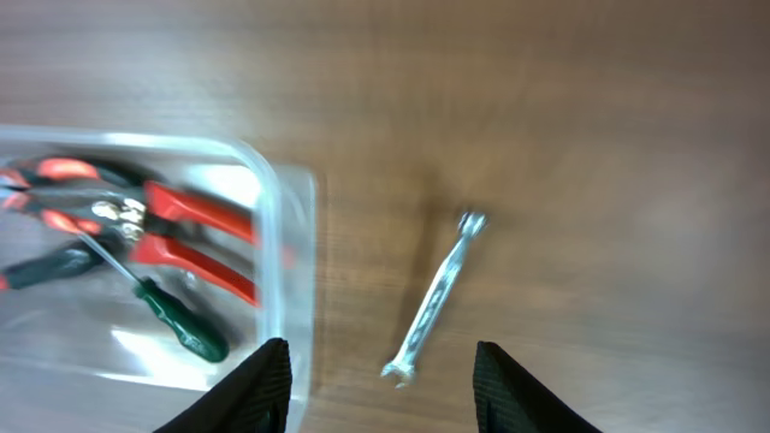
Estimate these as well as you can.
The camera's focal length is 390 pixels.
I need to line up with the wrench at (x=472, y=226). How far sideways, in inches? right: 2.1 inches
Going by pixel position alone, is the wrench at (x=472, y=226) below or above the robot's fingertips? above
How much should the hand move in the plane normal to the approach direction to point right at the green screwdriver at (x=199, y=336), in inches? left: 4.7 inches, down: 4.2 inches
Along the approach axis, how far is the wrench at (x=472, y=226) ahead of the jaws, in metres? 0.140 metres
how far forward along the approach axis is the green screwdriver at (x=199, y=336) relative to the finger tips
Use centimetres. 12.5 centimetres
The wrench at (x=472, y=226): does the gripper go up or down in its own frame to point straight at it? down
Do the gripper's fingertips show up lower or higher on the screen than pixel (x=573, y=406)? higher
